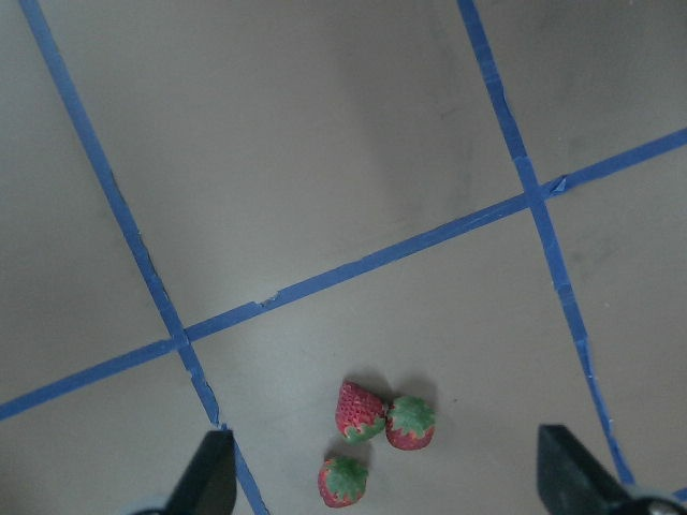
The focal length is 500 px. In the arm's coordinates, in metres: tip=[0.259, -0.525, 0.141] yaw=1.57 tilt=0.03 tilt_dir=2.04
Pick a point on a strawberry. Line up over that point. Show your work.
Strawberry: at (361, 418)
Going straight down, the gripper lands at: (360, 324)
Offset right in the image ≈ -0.001 m
Offset up in the image ≈ -0.052 m
Image right, in the arm's axes = (cos(yaw), sin(yaw)) = (cos(1.57), sin(1.57)) = (0.001, 1.000)
Image up, in the arm's axes = (-sin(yaw), cos(yaw)) = (-1.000, 0.001)
Move = offset right · image right + offset up · image up = -0.001 · (0.001, 1.000) + (-0.052) · (-1.000, 0.001) = (0.052, -0.001) m
Goal = tip + move = (0.259, -0.525) + (0.052, -0.001) = (0.311, -0.526) m
Length of the move = √(0.052² + (-0.001)²) = 0.052 m
Lined up already (within 0.02 m)? 0.052 ≥ 0.02, so no
